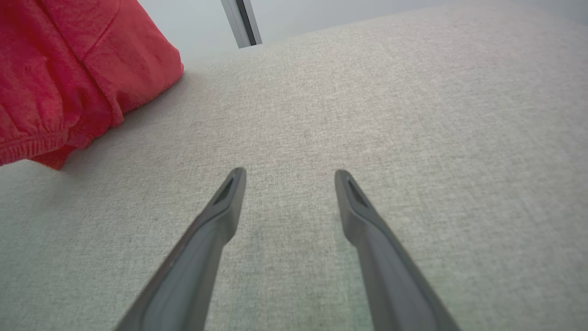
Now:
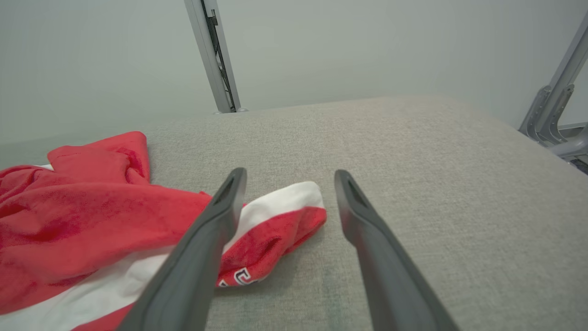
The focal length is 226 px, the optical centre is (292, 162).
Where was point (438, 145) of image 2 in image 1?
[490, 38]
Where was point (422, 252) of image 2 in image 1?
[478, 123]
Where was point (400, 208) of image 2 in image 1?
[451, 91]
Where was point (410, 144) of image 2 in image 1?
[458, 39]
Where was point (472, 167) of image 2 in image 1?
[529, 53]
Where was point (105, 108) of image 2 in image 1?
hidden
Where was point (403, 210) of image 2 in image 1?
[454, 93]
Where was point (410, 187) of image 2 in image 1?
[461, 74]
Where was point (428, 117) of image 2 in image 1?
[476, 17]
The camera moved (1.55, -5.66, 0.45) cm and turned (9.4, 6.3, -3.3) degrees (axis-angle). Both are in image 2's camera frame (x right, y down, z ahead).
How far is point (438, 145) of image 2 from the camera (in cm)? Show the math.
Same point in image 1: (490, 38)
Lens distortion: too large to triangulate
Depth by eye ≈ 25.0 cm
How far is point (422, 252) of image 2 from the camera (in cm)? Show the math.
Same point in image 1: (478, 123)
Lens distortion: small
Without the rotation = (478, 123) rotated by (-9.4, -6.3, 3.3) degrees = (439, 171)
Shift in y = 171 - 252 = -81 px
Pixels from centre = 171 - 162 = 9 px
Depth = (focal length * move down - pixels from centre * move ahead) / shift = (226 * (-5.66) - 9 * 0.45) / (-81) = (-1279.16 - 4.05) / (-81) = -1283.21 / (-81) = 15.8 cm
